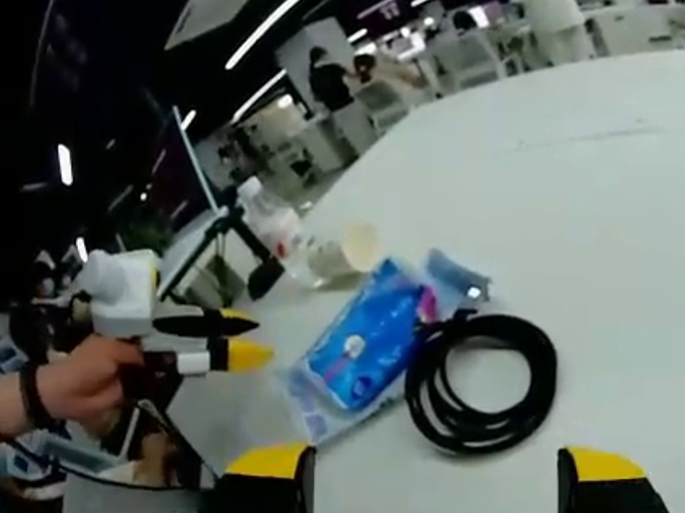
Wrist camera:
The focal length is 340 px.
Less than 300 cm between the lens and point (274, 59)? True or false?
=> false
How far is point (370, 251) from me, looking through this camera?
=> 45.3 cm
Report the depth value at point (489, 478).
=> 16.2 cm
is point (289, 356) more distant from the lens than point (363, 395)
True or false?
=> true
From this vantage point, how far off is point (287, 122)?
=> 461.5 cm
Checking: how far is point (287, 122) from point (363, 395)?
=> 487.6 cm
